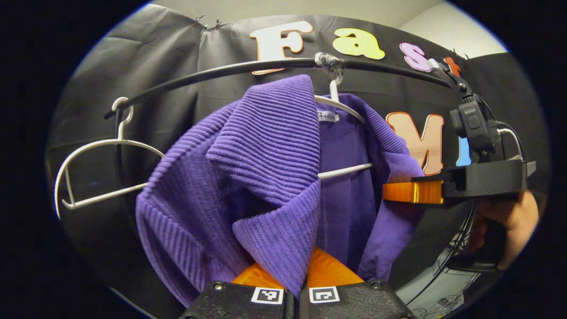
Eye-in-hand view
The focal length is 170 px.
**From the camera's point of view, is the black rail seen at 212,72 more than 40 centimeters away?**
No.

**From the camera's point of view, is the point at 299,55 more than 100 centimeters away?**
No.

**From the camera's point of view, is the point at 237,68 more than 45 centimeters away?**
No.

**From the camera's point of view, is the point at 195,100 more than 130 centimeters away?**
No.

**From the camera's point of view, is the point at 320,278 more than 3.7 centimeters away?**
Yes.

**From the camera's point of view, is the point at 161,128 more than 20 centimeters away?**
Yes.

